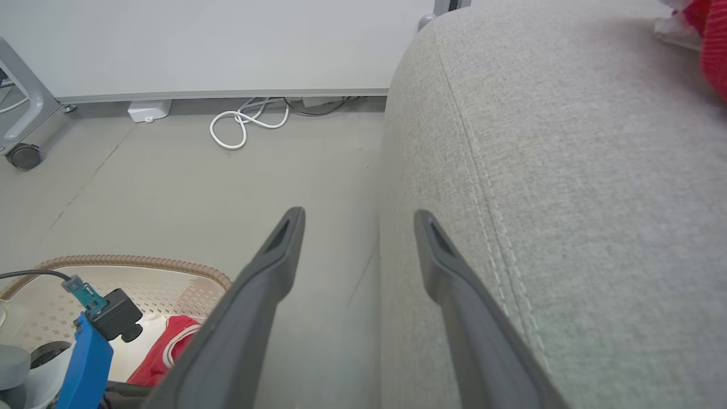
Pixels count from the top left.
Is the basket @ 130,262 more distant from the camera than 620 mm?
nope
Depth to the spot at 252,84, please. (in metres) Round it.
0.66
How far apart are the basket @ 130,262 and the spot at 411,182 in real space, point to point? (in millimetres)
327
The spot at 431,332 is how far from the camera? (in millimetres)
133
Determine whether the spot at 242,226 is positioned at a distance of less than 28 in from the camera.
yep
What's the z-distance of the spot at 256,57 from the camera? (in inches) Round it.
24
